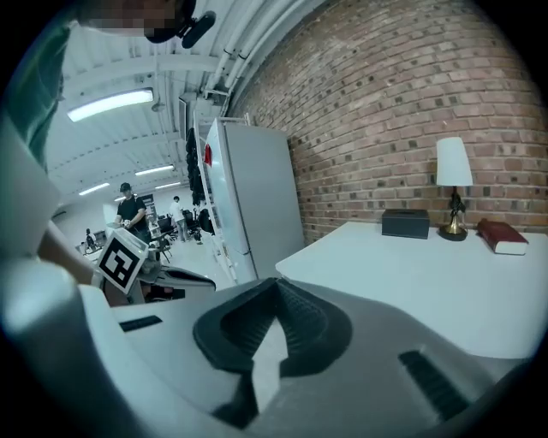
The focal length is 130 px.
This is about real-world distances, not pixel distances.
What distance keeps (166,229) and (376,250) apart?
654.0 centimetres

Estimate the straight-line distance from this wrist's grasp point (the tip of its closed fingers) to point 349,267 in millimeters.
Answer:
367

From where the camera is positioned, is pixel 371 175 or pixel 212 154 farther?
pixel 212 154

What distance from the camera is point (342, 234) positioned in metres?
0.61

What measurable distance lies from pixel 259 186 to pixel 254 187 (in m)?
0.04

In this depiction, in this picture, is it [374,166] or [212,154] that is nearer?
[374,166]

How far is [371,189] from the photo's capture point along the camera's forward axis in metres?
0.62

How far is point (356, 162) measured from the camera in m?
0.65

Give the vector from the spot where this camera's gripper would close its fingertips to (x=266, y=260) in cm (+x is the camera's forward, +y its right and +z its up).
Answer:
(74.4, -6.1, -26.0)

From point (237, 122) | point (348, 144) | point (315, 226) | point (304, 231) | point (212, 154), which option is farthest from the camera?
point (237, 122)

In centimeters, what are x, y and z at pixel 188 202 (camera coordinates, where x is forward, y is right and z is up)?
(502.4, -384.4, 54.1)

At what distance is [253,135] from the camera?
2.548 ft

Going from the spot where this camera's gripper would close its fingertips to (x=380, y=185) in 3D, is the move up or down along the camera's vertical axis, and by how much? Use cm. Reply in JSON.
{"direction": "up", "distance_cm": 21.1}

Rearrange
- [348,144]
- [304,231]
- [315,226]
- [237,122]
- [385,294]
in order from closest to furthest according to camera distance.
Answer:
[385,294]
[348,144]
[315,226]
[304,231]
[237,122]

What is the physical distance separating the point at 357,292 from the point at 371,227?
18.96 inches

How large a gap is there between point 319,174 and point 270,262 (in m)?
0.71

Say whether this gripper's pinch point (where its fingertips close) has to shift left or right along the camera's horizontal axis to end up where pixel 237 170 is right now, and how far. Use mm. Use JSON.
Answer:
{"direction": "left", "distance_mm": 223}

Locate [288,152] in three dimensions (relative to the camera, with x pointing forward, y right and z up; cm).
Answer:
(96.1, 9.7, 49.0)

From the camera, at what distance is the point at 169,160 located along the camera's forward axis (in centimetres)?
358.5

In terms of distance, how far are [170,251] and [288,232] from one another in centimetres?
397.9

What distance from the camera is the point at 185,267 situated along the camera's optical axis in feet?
6.97

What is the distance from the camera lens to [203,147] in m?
1.13

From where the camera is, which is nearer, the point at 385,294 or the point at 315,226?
the point at 385,294

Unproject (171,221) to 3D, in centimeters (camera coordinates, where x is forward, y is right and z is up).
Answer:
(476.5, -460.0, -32.3)

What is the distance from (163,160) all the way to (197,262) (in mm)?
3765

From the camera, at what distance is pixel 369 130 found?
1.745 feet

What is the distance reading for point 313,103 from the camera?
72.7cm
